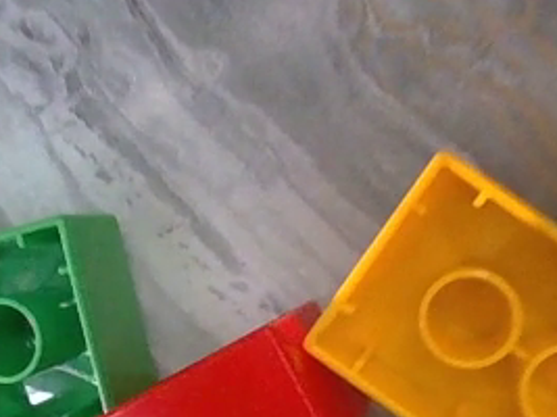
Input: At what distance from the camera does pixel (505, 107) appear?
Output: 12.6cm
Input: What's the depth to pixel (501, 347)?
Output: 10.4cm
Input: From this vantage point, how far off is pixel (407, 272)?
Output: 10.8cm
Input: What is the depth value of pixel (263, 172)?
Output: 13.4cm
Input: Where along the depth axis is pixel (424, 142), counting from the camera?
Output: 12.8cm
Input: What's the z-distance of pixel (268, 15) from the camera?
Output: 13.4cm
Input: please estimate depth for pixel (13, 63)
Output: 14.3cm
